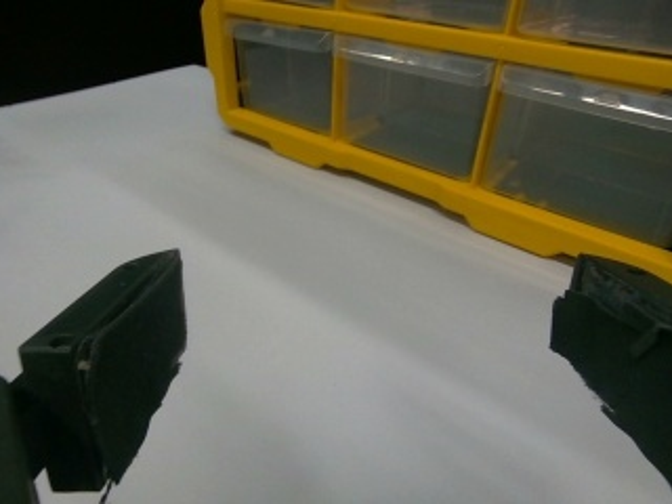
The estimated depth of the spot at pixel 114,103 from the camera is 51.4 cm.
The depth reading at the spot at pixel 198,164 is 38.9 cm.
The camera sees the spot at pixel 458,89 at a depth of 28.5 cm.
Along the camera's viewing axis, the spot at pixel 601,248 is 26.4 cm out.
